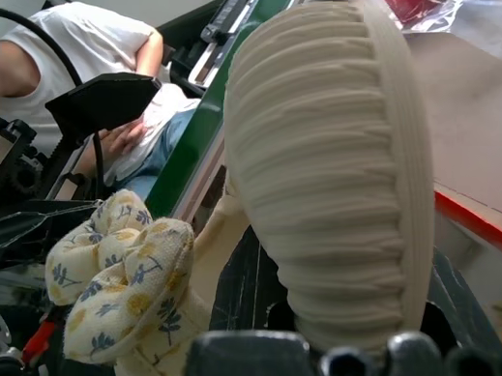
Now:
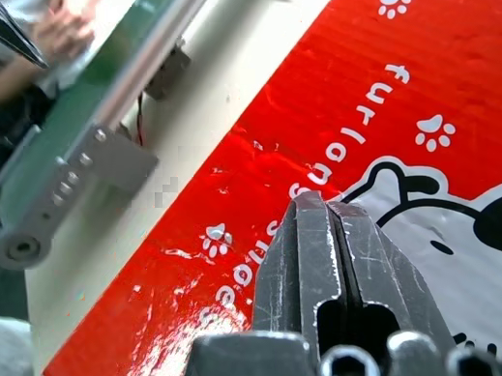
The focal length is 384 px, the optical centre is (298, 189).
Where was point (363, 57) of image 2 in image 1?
hidden
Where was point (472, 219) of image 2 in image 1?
hidden
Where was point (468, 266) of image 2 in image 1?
hidden
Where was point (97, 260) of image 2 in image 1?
hidden
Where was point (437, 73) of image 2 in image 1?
hidden
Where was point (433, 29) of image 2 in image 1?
hidden
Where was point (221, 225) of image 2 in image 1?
hidden
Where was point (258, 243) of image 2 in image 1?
hidden
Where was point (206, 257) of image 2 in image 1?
hidden
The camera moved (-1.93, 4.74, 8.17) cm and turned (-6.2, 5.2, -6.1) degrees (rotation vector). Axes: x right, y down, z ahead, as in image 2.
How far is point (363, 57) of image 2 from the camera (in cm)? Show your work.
Match in image 1: hidden, so can't triangulate
Depth by eye ≈ 13.6 cm
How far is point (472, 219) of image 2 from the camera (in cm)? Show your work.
Match in image 1: hidden, so can't triangulate
Depth by eye ≈ 10.5 cm
